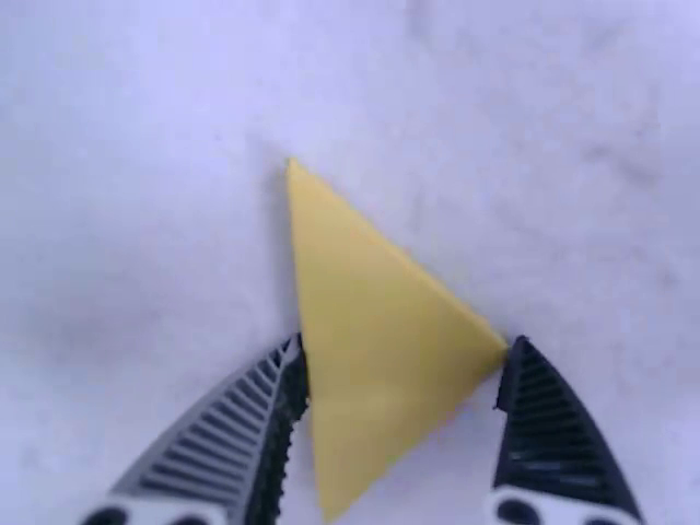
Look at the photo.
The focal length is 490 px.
depth from camera for the spot at pixel (556, 408)
Options: 9.5 cm | 2.2 cm | 1.1 cm | 4.6 cm
9.5 cm
How far from the camera would you say the spot at pixel (172, 85) is?
Options: 10.5 cm | 4.8 cm
10.5 cm
How far does the camera sit from the yellow triangle located at (372, 350)?
Options: 11.8 cm | 8.1 cm | 5.5 cm | 17.3 cm
11.8 cm
Distance from camera to the spot at pixel (649, 252): does it exceed 30 cm?
Options: No | Yes
No
Distance, the spot at pixel (235, 388) to the yellow triangle located at (372, 350)?
Options: 1.6 cm | 0.8 cm | 3.4 cm
3.4 cm
Work out how far the spot at pixel (597, 61) is from the camera's viewpoint.
Options: 43.1 cm | 20.8 cm | 89.6 cm | 10.0 cm
10.0 cm
